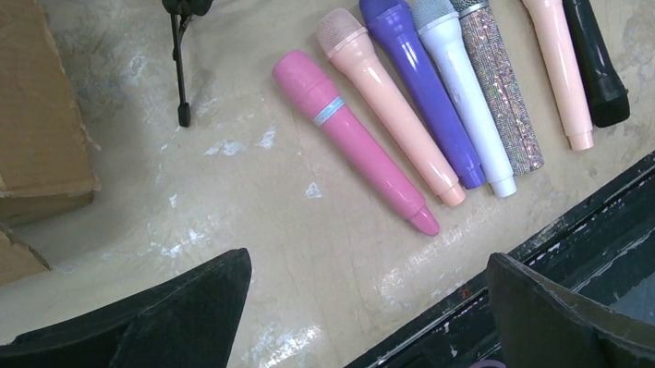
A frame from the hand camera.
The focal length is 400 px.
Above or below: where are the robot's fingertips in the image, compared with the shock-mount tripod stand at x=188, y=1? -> Below.
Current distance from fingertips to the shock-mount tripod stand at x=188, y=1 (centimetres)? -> 29.1
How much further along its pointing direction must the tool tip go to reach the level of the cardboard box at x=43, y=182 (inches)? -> 3.8
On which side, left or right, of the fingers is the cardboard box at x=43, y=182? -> left
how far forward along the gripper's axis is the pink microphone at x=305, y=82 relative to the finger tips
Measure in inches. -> 9.6
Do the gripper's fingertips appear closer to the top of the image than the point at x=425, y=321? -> Yep.
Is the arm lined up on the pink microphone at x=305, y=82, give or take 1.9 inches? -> Nope.
